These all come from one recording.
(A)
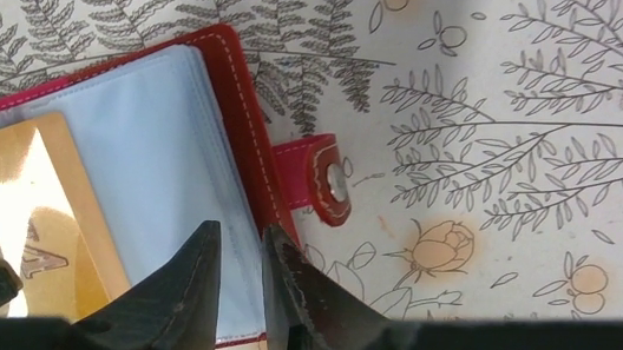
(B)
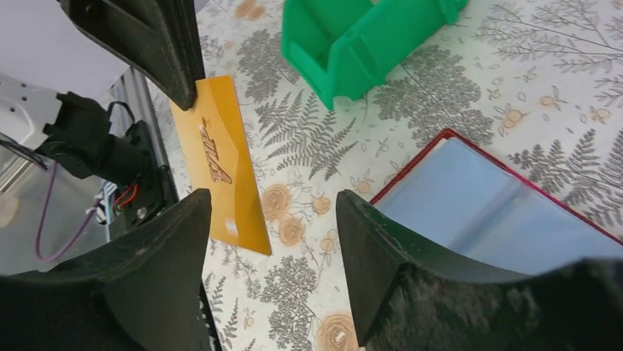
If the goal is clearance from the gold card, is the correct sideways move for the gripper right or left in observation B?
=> right
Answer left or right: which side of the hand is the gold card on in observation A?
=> left
